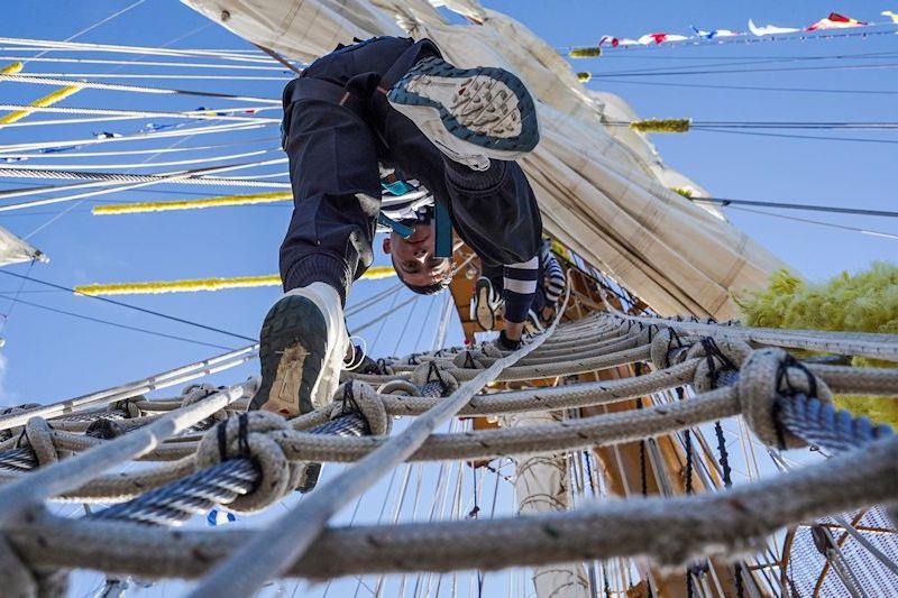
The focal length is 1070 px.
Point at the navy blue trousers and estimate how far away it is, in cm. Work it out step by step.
Pixel: (355, 172)
Edges: (285, 125), (537, 248)
Size in the image = √((537 - 285)² + (248 - 125)²) = 280 px
Real size ≈ 60.9 cm
Distance from the camera = focal length · real size / size in the image = 1070 · 60.9 / 280 = 232.7 cm
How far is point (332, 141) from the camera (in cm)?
234.2
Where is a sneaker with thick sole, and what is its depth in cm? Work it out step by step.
Pixel: (468, 111)
Edges: (395, 84), (539, 137)
Size in the image = √((539 - 395)² + (137 - 84)²) = 153 px
Real size ≈ 27.5 cm
Distance from the camera = focal length · real size / size in the image = 1070 · 27.5 / 153 = 192.3 cm
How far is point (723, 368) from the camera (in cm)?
174.9
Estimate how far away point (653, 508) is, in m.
1.081
